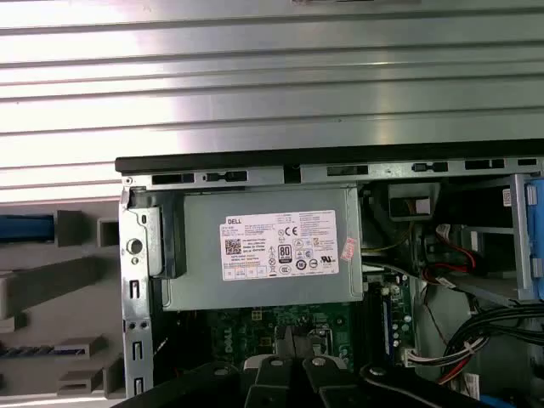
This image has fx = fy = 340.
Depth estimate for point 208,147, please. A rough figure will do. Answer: 38 cm
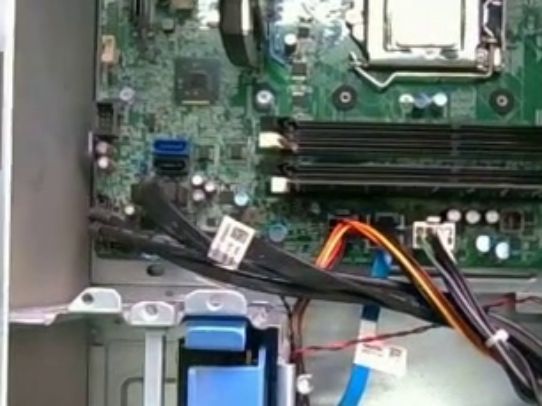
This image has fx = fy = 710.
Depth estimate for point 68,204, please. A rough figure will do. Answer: 31 cm
